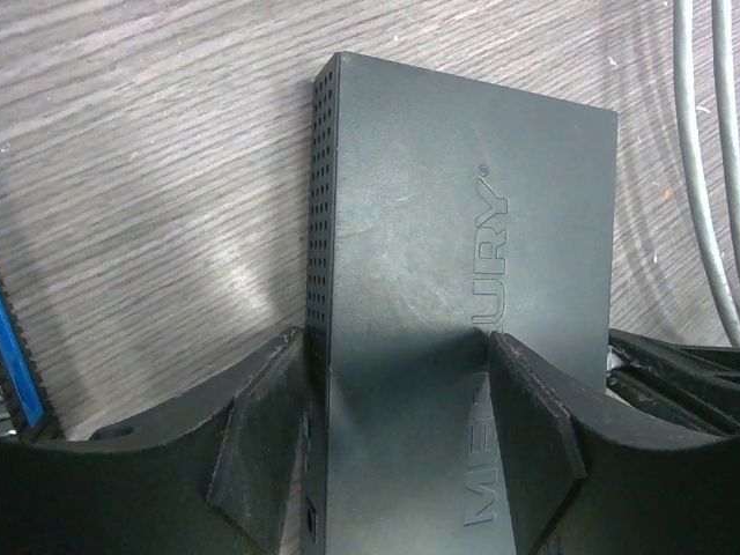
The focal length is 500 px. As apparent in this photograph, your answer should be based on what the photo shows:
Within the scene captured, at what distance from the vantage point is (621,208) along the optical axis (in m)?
0.203

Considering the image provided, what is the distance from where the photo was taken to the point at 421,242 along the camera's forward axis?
137 mm

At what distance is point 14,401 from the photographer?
4.25 inches

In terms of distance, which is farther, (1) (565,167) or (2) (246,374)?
(1) (565,167)

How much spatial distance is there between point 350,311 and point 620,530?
0.274 feet

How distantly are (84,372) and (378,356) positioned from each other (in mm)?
75

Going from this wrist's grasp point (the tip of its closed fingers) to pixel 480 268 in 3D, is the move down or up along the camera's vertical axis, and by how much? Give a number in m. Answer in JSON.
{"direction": "up", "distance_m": 0.021}

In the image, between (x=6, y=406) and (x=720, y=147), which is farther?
(x=720, y=147)

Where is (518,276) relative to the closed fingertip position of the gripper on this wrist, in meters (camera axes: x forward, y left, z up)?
(0.001, -0.037, 0.019)

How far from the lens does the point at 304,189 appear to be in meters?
0.152

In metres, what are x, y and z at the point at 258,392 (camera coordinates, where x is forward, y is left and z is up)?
(0.098, 0.021, -0.022)

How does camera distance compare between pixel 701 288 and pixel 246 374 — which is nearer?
pixel 246 374

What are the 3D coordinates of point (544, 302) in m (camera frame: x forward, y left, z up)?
(0.154, -0.055, -0.008)

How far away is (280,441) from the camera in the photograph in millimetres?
114

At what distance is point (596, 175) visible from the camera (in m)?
0.161

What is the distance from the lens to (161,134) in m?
0.137

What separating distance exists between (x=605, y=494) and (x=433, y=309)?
0.268ft

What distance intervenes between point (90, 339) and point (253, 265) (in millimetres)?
45

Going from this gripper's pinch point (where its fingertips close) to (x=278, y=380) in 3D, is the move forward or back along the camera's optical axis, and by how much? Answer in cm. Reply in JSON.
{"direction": "back", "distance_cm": 3.7}

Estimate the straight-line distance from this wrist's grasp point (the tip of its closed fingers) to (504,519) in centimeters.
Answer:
6.6

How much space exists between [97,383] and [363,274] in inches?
2.93

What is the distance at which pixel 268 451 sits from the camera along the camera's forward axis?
10.5 centimetres

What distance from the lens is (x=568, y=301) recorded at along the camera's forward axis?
6.22 inches

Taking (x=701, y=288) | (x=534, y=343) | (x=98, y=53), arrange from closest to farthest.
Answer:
(x=98, y=53) < (x=534, y=343) < (x=701, y=288)

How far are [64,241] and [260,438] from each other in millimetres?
75

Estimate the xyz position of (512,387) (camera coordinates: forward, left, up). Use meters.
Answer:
(0.113, -0.033, -0.026)

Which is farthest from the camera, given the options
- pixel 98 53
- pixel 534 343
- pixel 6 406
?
pixel 534 343
